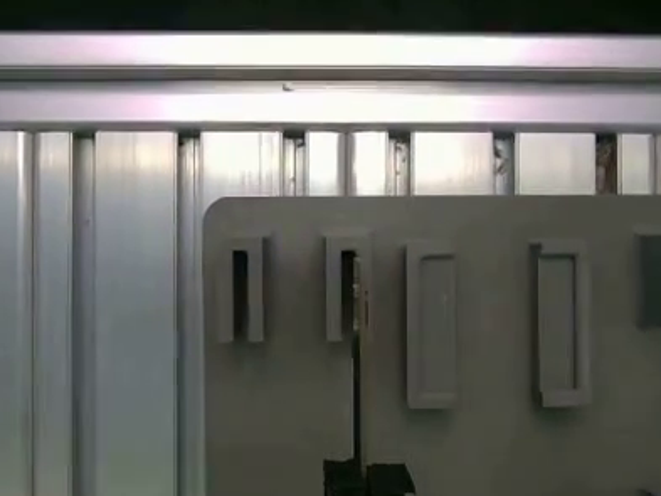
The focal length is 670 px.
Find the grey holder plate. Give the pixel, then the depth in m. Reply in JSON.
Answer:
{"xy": [491, 476], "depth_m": 0.247}

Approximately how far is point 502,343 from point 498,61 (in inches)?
4.19

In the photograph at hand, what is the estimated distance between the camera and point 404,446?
0.246 meters

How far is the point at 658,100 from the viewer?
0.838 ft

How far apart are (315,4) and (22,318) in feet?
3.068

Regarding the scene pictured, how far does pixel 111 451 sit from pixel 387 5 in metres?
0.973

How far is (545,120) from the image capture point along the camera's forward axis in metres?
0.254

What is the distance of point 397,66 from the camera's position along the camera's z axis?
25.2cm

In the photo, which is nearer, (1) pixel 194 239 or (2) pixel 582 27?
(1) pixel 194 239

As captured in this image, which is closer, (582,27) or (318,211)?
(318,211)

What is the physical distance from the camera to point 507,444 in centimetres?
24.7

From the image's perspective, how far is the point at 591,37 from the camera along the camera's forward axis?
0.832 feet

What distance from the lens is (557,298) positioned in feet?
0.781

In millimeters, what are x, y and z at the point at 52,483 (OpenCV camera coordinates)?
(-105, 89, 250)

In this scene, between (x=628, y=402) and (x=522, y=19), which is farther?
(x=522, y=19)

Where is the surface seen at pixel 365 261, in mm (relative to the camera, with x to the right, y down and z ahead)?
(12, 4, 222)

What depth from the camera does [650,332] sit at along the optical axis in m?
0.248
